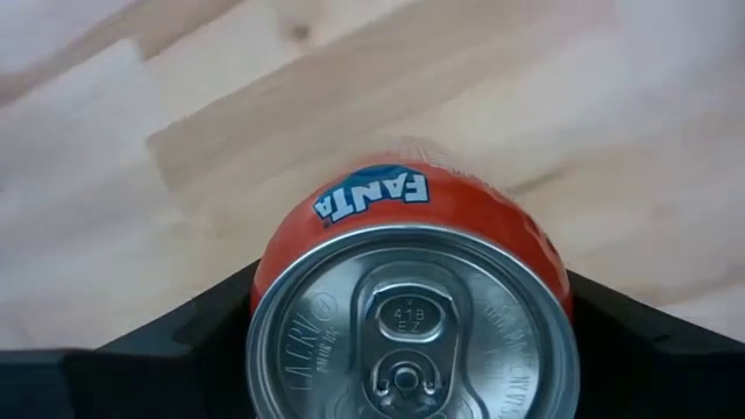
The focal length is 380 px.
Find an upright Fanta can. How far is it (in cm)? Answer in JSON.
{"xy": [406, 233], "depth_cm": 6.4}
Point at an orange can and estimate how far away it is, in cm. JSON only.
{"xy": [410, 305], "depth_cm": 6.7}
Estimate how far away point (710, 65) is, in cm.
15.8
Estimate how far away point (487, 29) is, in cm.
16.2
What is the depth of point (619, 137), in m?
0.167
